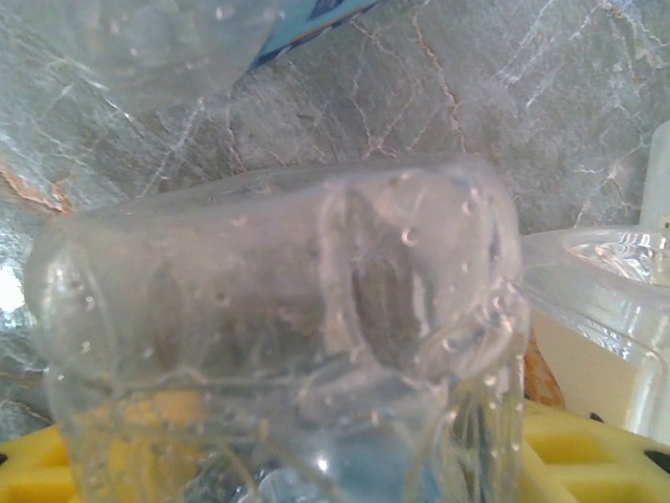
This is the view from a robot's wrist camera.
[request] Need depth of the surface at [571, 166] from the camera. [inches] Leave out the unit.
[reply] 4.8
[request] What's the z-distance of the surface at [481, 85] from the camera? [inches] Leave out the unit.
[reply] 4.1
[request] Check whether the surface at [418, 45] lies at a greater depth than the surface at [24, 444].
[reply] Yes.
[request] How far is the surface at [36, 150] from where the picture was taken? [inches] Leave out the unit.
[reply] 2.9
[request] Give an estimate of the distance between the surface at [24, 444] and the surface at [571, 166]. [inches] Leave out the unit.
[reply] 5.7
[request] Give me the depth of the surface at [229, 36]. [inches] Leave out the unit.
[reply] 3.2
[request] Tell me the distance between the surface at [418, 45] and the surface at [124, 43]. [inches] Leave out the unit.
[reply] 2.5
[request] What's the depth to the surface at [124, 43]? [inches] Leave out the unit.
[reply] 3.0
